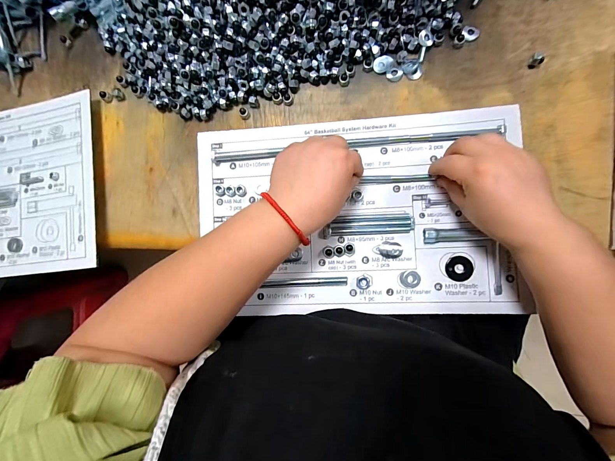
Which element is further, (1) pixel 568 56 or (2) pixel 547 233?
(1) pixel 568 56

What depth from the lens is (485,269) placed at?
1.101 feet

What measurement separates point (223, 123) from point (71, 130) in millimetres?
214

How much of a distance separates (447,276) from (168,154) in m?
0.395

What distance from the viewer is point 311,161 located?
274 millimetres

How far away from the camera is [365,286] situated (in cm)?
35.1

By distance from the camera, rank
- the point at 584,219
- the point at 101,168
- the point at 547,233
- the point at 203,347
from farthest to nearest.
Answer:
the point at 101,168 → the point at 584,219 → the point at 203,347 → the point at 547,233

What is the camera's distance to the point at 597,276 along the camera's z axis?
23.7 centimetres

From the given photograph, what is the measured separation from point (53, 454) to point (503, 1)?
0.583 m

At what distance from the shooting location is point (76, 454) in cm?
15.0

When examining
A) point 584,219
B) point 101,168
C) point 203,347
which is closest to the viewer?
point 203,347

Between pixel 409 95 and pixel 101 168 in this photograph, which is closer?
pixel 409 95

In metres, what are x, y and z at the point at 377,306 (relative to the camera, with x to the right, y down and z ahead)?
(0.085, 0.092, 0.350)

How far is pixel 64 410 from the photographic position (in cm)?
18.2

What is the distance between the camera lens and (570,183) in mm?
339

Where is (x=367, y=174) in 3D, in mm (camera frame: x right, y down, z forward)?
(75, -70, 359)

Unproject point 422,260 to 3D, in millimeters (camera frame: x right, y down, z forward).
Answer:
(138, 36, 346)

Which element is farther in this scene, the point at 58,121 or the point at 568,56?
the point at 58,121

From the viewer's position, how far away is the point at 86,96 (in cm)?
39.3

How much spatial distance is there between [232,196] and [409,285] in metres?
0.248

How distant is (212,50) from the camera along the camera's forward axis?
35.5 cm

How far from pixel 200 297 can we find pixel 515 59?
1.478ft

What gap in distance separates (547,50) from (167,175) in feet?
1.657
